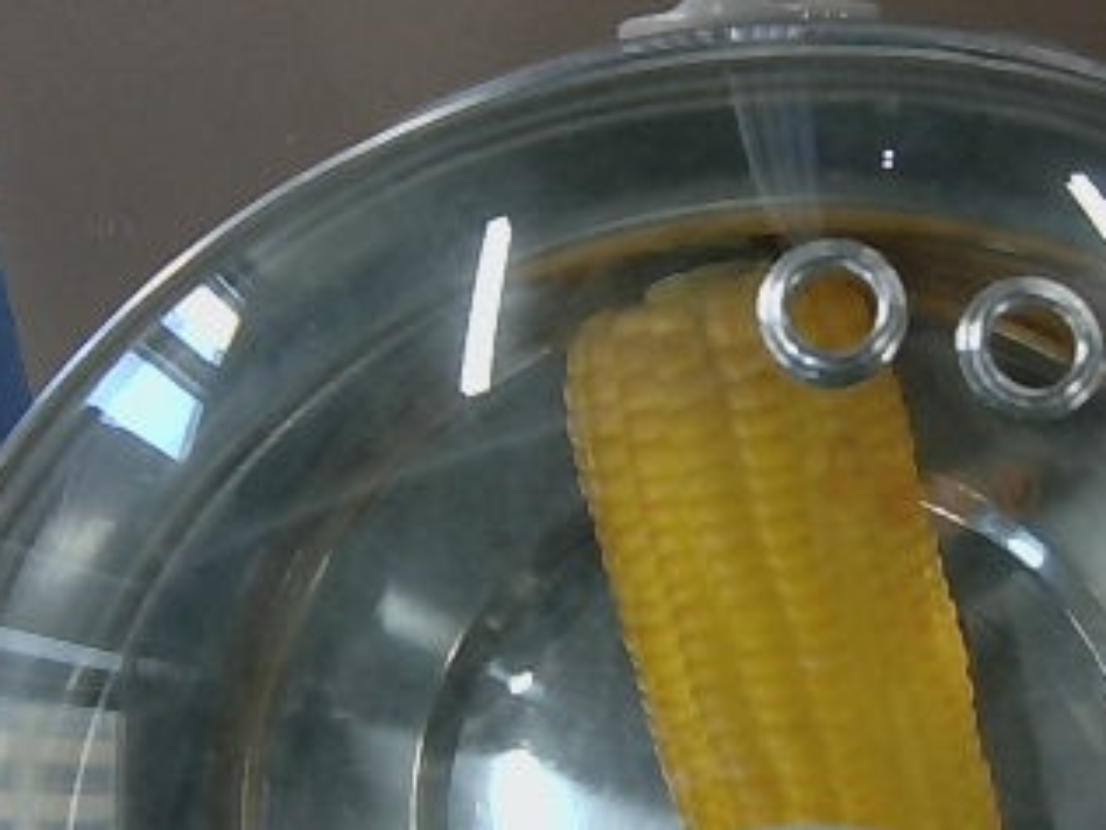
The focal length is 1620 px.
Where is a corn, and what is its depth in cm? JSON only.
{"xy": [768, 544], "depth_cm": 23.3}
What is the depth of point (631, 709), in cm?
28.8
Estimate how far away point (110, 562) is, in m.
0.207
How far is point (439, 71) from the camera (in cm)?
32.0
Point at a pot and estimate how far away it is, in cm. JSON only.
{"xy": [201, 579], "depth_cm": 22.1}
